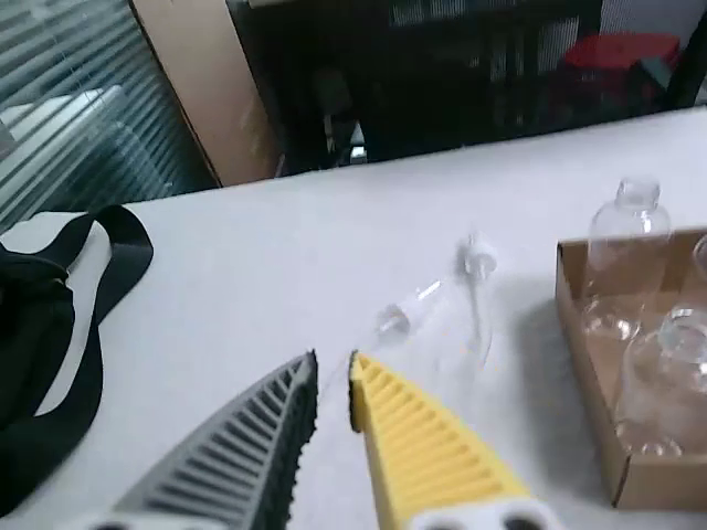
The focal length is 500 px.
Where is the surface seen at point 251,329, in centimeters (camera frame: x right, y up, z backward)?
(-8.4, -5.1, -40.6)

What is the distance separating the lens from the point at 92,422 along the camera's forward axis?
0.369 m

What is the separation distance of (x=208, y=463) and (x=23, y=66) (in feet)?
2.889

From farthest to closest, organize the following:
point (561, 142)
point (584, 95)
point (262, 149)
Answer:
point (262, 149), point (584, 95), point (561, 142)

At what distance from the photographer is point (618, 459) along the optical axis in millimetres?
233

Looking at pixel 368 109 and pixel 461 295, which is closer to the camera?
pixel 461 295

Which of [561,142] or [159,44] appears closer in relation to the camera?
[561,142]

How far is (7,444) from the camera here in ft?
1.126

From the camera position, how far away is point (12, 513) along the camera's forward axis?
32.7cm

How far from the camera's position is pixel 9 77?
0.728 metres

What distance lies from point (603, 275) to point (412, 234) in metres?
0.193

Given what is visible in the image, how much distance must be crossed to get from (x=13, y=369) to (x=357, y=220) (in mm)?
321

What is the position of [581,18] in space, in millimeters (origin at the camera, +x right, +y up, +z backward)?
(249, 273, -547)

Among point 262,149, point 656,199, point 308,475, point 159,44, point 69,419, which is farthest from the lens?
point 262,149

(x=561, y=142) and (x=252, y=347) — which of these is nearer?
(x=252, y=347)

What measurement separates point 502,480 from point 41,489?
1.187 ft

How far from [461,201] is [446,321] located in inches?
6.10

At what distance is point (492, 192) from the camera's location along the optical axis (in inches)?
18.81

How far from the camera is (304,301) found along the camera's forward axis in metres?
0.418

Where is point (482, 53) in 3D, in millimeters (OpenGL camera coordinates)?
(150, 250, -587)

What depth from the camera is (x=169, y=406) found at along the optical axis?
14.37 inches

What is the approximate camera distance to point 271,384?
113mm

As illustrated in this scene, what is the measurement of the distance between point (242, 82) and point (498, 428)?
4.035 ft
